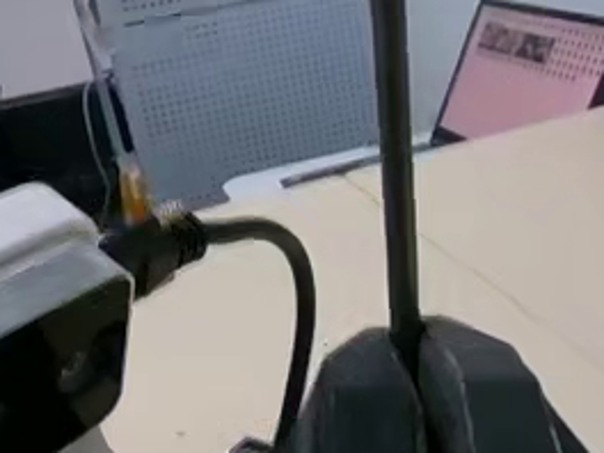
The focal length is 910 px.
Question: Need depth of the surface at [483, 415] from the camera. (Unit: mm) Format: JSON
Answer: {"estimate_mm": 72}

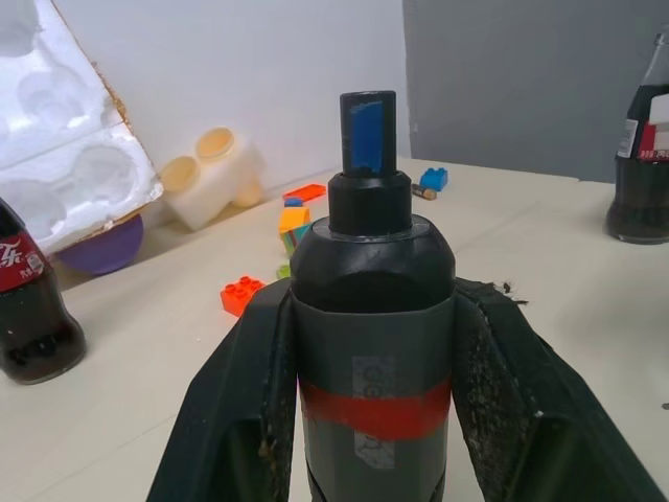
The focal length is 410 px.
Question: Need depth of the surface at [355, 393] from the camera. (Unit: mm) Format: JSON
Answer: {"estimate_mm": 79}

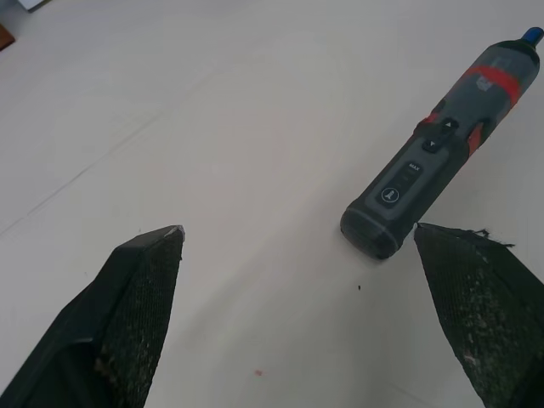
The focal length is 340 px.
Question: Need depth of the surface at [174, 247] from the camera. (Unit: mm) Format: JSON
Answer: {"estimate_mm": 96}

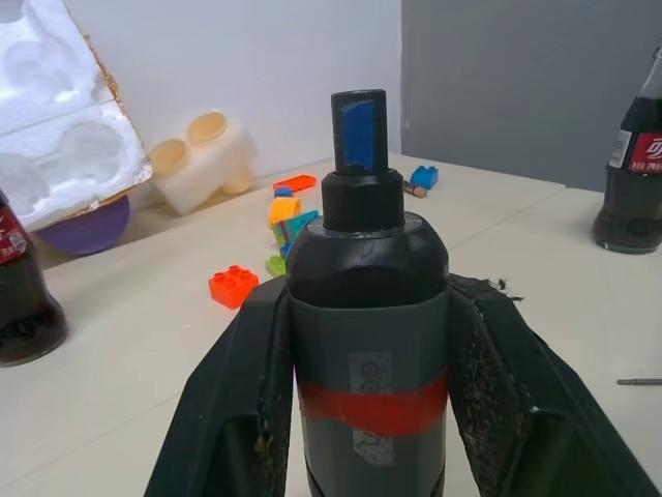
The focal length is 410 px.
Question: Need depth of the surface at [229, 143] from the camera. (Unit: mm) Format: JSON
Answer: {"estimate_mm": 548}

